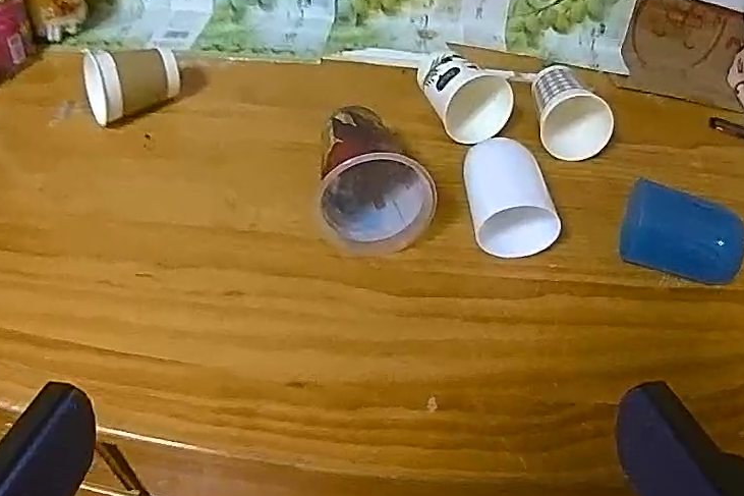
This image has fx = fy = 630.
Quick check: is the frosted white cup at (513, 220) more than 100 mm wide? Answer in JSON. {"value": false}
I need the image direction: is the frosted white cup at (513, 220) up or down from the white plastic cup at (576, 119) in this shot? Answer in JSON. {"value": "down"}
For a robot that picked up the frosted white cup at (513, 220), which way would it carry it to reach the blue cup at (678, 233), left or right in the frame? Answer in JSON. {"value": "right"}
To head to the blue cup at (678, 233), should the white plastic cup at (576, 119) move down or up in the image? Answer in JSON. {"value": "down"}
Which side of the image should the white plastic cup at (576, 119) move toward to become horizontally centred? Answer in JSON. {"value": "left"}
